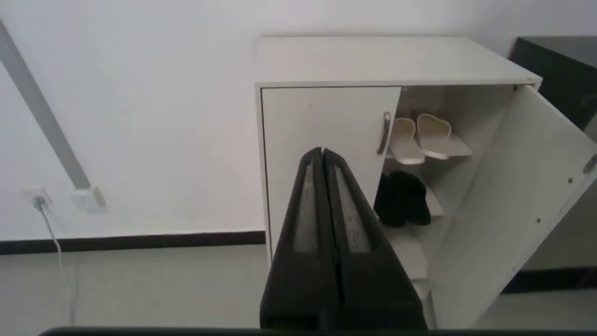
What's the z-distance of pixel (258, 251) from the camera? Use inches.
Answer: Close to 43.1 inches.
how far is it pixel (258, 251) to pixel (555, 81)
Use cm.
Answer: 95.1 centimetres or so.
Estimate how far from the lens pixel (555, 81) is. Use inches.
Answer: I'd say 25.1 inches.
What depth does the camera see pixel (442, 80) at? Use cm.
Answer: It's about 50.0 centimetres away.
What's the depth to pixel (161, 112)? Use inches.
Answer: Its depth is about 30.8 inches.
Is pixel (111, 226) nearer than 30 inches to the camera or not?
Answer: No.
